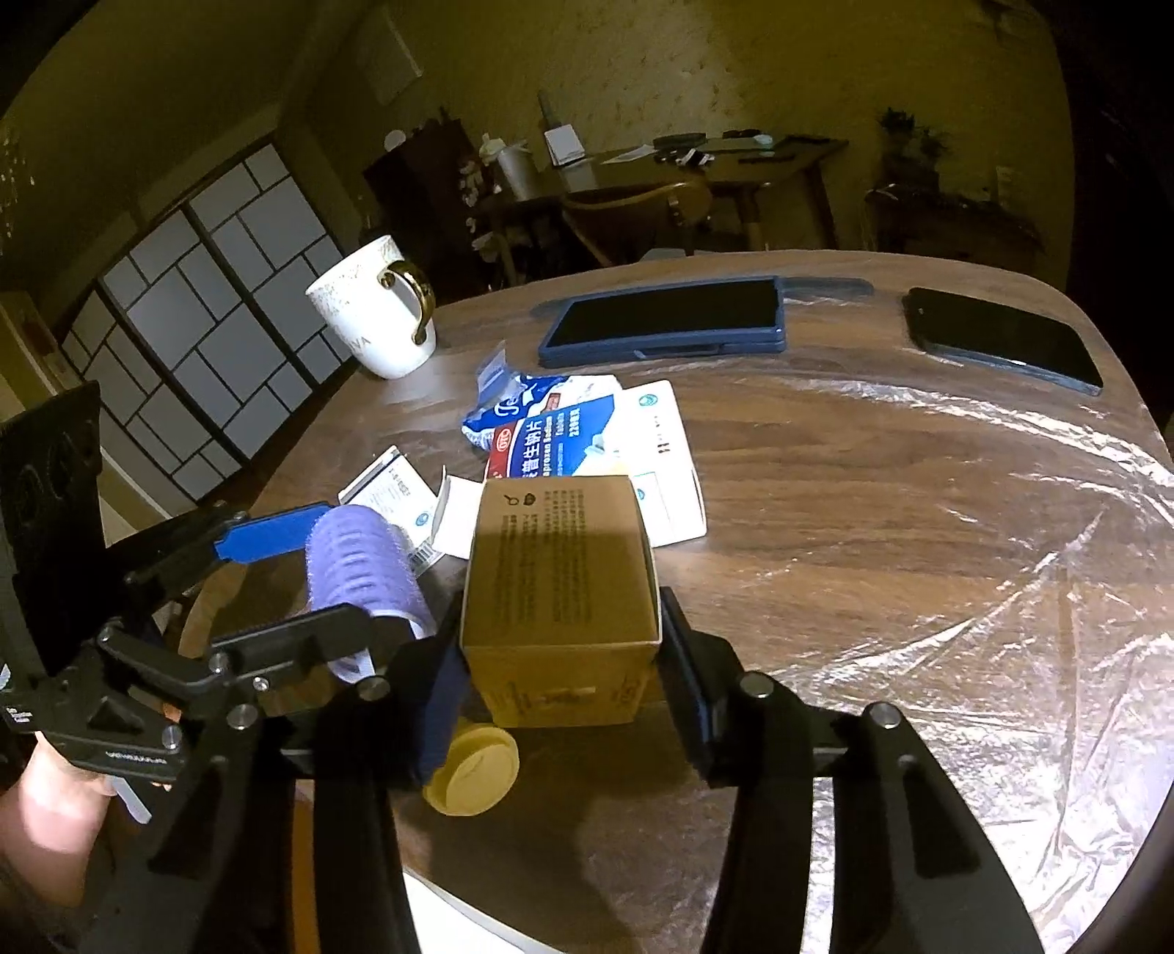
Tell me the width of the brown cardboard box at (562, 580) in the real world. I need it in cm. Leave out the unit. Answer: 4.7
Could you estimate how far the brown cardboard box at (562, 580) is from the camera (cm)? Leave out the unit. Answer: 11.0
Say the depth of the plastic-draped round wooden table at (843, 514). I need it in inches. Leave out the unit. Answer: 6.2
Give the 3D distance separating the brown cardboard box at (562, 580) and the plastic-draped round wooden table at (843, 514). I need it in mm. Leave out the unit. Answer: 123
